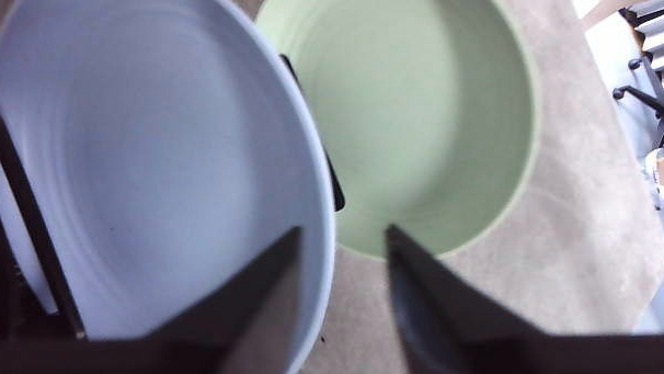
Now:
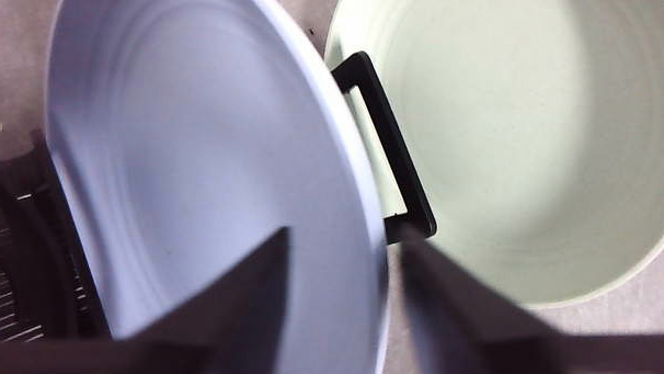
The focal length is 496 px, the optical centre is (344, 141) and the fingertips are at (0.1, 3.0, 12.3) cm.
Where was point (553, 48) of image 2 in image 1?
[434, 61]
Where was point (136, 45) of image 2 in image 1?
[96, 41]
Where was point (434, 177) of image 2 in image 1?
[339, 161]
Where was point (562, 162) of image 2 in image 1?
[440, 148]
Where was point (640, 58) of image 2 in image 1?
[494, 71]
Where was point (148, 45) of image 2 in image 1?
[108, 42]
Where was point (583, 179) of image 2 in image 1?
[455, 161]
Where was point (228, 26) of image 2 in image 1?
[194, 34]
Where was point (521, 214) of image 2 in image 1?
[409, 189]
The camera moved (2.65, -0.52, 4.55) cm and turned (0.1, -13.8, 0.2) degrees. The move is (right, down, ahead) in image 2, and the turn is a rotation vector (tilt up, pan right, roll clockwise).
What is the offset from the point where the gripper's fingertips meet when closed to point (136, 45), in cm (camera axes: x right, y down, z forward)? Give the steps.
In image 1: (96, 41)
Lens distortion: small
Corrected for the turn = (96, 41) rotated by (-0.1, 13.8, -0.2) degrees = (231, 51)
Shift in x = 231 - 136 = 95 px
Pixels from centre = 231 - 344 = -113 px
Depth = (focal length × move right - pixels from centre × move ahead) / shift = (496 × 2.65 - (-113) × 4.55) / 95 = (1314.4 - (-514.15)) / 95 = 1828.55 / 95 = 19.2 cm
Right of the camera = (x - centre x) × depth / focal length = (136 - 344) × 19.2 / 496 = -8.1 cm
Down from the camera = (y - centre y) × depth / focal length = (45 - 141) × 19.2 / 496 = -3.7 cm
From the fingertips = (right, down, depth) - fingertips = (-8.1, -3.7, 19.2) - (0.1, 3.0, 12.3) = (-8.2, -6.7, 6.9) cm
Between the fingers? no
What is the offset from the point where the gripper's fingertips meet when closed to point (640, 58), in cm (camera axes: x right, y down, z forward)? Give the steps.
In image 1: (494, 71)
Lens distortion: small
Corrected for the turn = (494, 71) rotated by (-0.1, 13.8, -0.2) degrees = (637, 63)
Shift in y = 63 - 58 = 5 px, too small to triangulate
Depth by eye ≈ 21.2 cm
Right of the camera ≈ 12.5 cm
Down from the camera ≈ -3.5 cm
From the fingertips = (right, down, depth) - fingertips = (12.5, -3.5, 21.2) - (0.1, 3.0, 12.3) = (12.4, -6.5, 8.9) cm
Between the fingers? no
